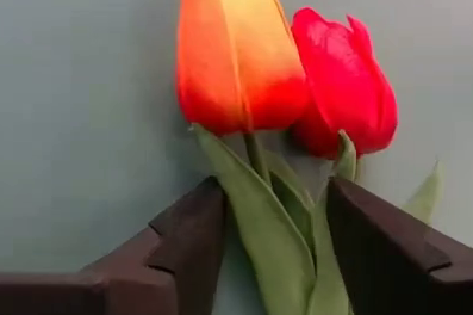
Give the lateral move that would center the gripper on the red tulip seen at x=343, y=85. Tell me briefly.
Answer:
16 millimetres right.
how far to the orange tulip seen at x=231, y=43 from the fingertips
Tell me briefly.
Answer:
Around 47 millimetres, I'd say.
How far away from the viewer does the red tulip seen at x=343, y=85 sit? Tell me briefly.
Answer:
100 millimetres, roughly.
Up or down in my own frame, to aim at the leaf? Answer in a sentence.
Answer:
Move the hand up.
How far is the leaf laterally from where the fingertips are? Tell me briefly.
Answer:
Estimate: 16 millimetres right.
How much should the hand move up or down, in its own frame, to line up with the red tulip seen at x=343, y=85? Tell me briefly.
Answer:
About 32 millimetres up.
